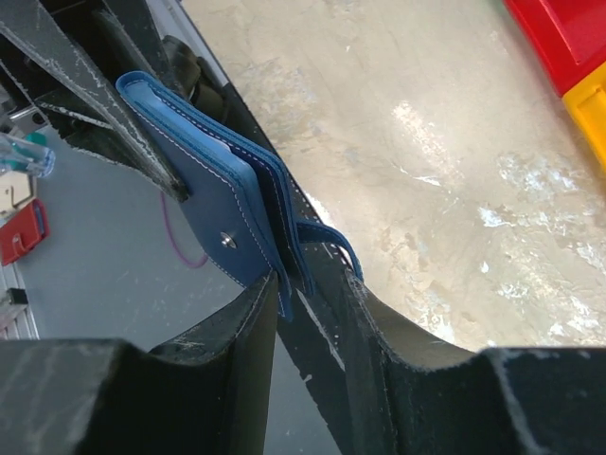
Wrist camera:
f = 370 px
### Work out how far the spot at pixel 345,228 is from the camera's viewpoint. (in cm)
41.3 cm

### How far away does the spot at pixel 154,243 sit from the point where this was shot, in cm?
52.1 cm

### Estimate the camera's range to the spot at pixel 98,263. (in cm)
56.3 cm

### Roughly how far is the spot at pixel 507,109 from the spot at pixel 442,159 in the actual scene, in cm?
7.6 cm

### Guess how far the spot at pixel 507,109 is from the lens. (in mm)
358 mm

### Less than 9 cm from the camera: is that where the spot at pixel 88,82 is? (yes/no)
No

